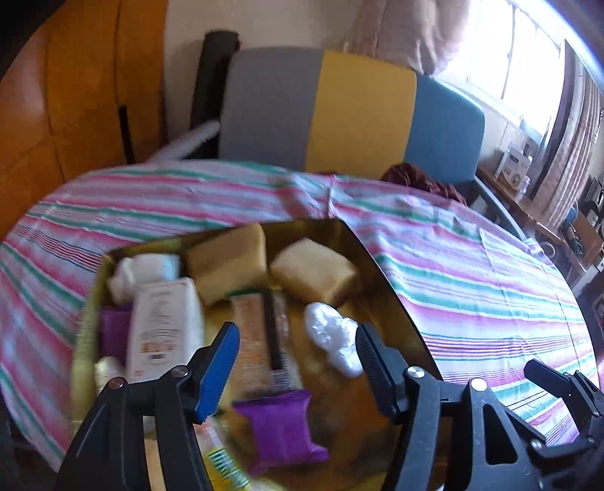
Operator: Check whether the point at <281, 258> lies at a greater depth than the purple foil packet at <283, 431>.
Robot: Yes.
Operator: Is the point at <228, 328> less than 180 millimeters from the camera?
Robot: Yes.
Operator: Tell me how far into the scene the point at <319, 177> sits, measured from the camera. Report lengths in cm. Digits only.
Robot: 47.9
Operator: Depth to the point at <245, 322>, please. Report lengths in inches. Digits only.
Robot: 7.5
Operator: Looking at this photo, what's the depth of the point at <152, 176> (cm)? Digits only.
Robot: 40.0
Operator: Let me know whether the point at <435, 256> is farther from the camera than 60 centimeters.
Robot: No.
